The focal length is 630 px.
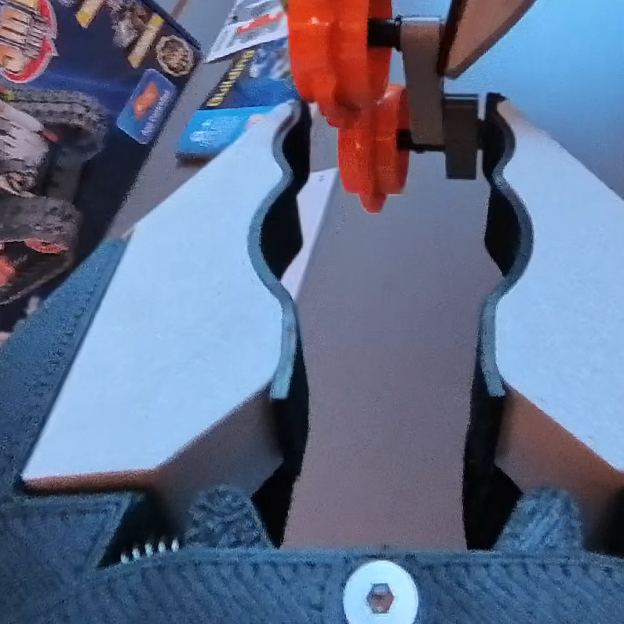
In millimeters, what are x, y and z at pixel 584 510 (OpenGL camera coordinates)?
(28, -19, -68)

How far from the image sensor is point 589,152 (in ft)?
0.715

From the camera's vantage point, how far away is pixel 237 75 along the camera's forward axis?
41.9 centimetres

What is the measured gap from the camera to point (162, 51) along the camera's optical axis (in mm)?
454

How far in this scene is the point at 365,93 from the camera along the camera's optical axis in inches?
4.67

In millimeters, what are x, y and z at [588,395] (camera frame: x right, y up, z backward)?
(31, -9, -71)

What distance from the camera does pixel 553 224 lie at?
0.091 metres

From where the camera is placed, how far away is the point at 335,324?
10.73 inches

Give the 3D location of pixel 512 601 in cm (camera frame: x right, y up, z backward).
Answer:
(1.6, -2.2, -5.5)

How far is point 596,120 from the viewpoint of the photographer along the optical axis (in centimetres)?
22.0

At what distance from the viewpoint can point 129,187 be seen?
45.1 centimetres

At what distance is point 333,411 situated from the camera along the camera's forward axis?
256mm
